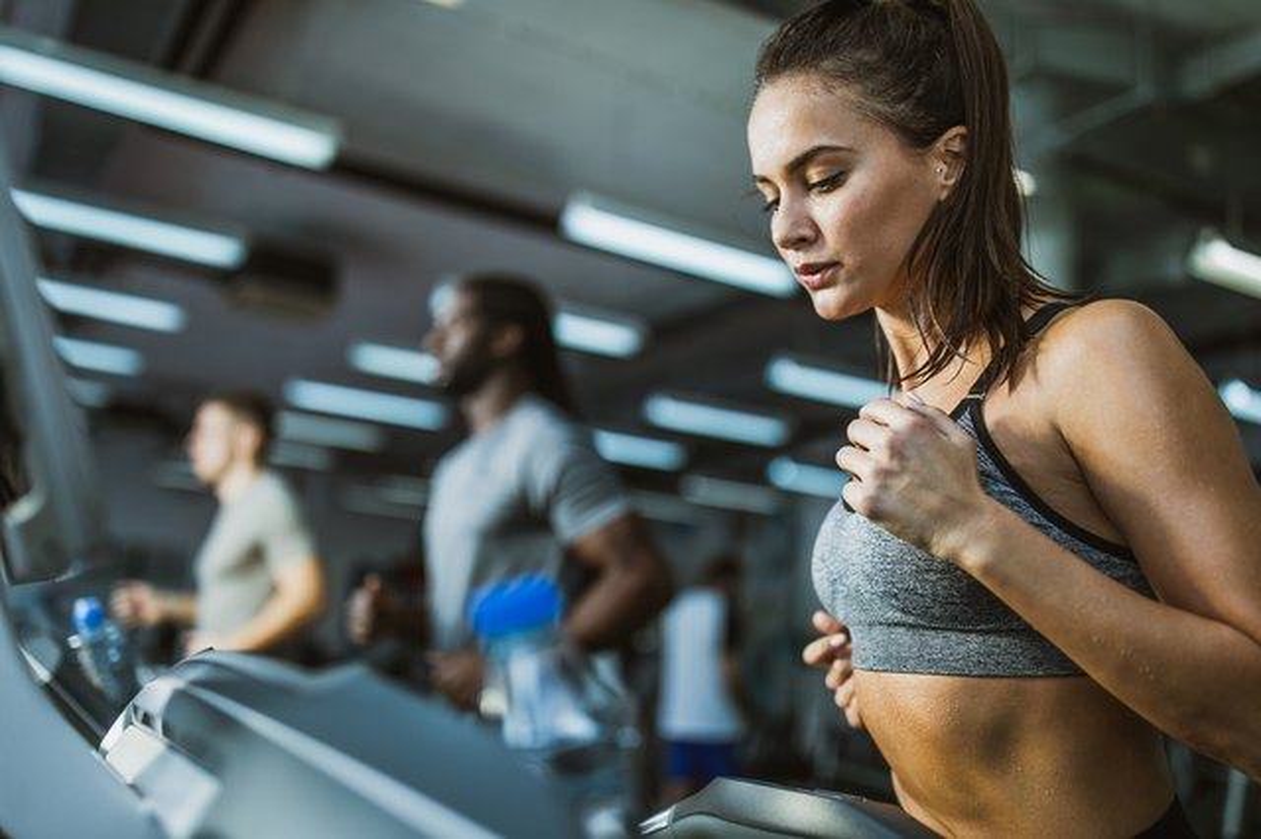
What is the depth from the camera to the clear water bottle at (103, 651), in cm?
62.2
